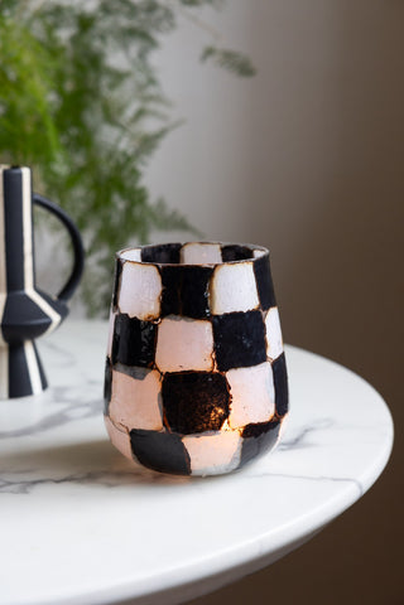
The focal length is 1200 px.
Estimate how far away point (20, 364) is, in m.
0.84
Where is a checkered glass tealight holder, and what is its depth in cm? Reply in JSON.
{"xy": [193, 358], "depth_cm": 64.8}
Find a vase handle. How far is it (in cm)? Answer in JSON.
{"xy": [75, 242], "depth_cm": 91.3}
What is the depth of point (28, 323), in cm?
82.8
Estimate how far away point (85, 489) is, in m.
0.67
